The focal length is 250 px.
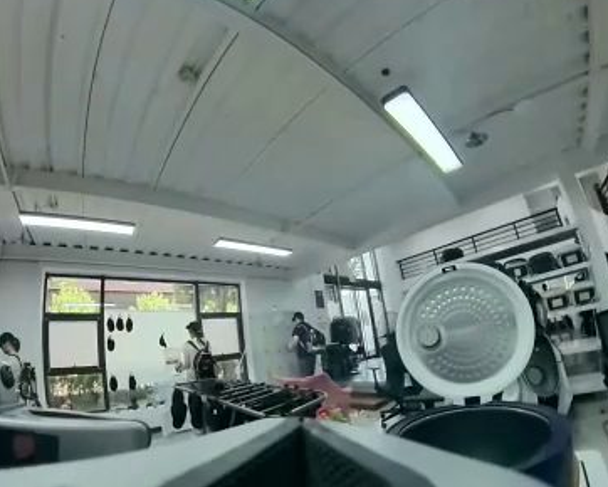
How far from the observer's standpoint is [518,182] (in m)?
2.870

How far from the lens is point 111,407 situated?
2.821 metres

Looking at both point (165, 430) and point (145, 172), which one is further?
point (165, 430)

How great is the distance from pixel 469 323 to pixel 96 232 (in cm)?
403.4

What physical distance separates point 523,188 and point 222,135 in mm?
3617

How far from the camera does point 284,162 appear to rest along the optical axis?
2.527 meters

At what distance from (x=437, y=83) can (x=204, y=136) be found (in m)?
1.910

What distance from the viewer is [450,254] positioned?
3184 mm

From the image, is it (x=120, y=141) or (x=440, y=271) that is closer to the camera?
(x=440, y=271)

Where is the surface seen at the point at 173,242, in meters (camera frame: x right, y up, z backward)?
(-1.982, 0.066, -3.682)

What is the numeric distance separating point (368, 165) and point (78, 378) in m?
4.903

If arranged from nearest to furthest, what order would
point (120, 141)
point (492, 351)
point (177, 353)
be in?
point (492, 351) < point (120, 141) < point (177, 353)

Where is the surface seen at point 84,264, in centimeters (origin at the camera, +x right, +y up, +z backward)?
(-337.0, -16.7, -321.6)

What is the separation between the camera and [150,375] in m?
3.433

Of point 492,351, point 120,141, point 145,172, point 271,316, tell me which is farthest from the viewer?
point 271,316

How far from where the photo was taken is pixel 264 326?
4.603 meters

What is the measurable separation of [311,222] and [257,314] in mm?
2129

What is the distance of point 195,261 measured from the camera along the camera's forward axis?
14.438 ft

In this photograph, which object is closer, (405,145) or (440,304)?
(440,304)

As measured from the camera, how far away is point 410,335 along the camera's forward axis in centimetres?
48.8

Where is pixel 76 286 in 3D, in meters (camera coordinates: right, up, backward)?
(-3.550, -0.493, -3.145)

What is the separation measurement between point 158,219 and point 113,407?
9.850 ft

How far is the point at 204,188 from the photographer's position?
270.3 centimetres
